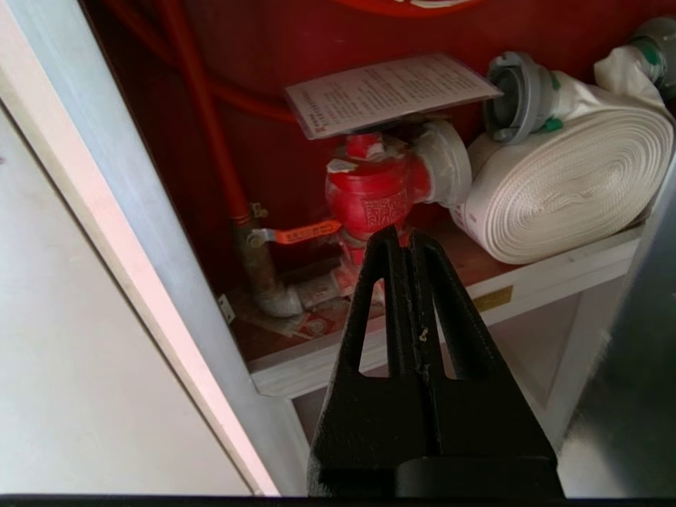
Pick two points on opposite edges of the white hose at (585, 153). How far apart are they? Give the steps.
Actual span ~ 29.7 cm
Edge pixels: (480, 244), (656, 93)
Span in pixels = sqrt((656 - 480)**2 + (244 - 93)**2) = 232 px
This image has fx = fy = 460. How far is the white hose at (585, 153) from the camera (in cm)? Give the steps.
Depth = focal length * actual span / span in pixels = 460 * 29.7 / 232 = 58.9 cm
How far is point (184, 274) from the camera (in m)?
0.42
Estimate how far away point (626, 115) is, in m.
0.57
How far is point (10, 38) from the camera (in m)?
0.43
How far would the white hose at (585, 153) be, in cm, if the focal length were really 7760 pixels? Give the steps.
Depth = focal length * actual span / span in pixels = 7760 * 29.7 / 232 = 993.4 cm
